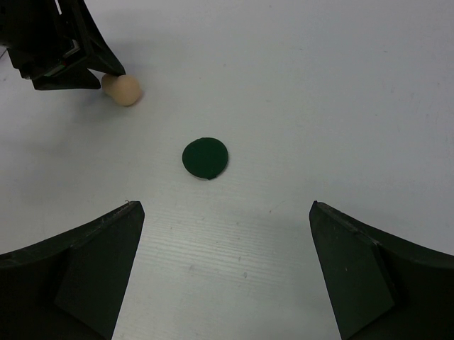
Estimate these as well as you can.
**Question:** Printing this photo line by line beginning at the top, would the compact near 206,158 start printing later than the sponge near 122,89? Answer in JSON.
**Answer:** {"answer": "yes"}

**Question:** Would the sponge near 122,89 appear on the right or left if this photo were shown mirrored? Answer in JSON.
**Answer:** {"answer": "right"}

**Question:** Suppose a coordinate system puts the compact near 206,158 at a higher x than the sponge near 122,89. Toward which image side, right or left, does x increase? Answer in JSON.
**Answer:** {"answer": "right"}

